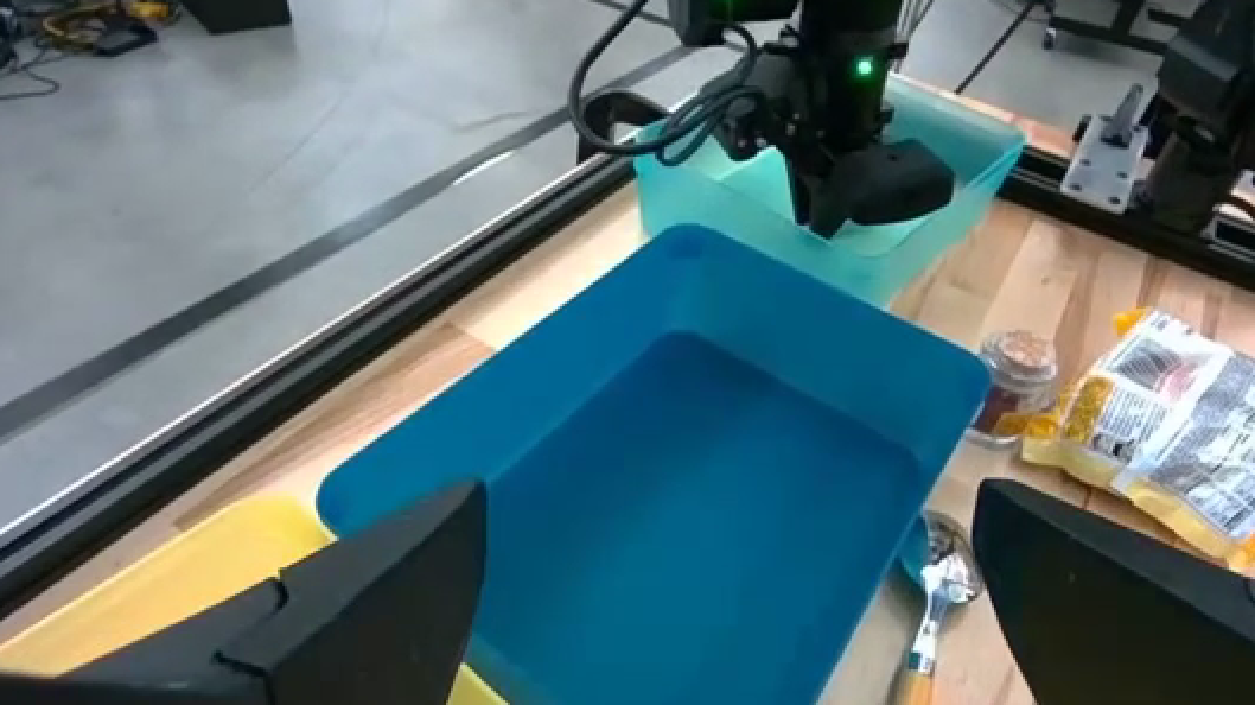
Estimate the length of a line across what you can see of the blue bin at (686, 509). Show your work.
Actual span ≈ 19.8 cm
Opposite edges: (528, 333), (853, 634)
Span in the image = √((853 − 528)² + (634 − 333)²) = 443 px
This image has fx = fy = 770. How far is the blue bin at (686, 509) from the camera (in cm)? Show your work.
Depth = focal length × actual span / span in the image = 770 × 19.8 / 443 = 34.4 cm
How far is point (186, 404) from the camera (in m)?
1.55
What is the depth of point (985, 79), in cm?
317.3
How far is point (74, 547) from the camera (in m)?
0.31
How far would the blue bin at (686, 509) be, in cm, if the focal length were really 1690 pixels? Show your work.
Depth = focal length × actual span / span in the image = 1690 × 19.8 / 443 = 75.5 cm
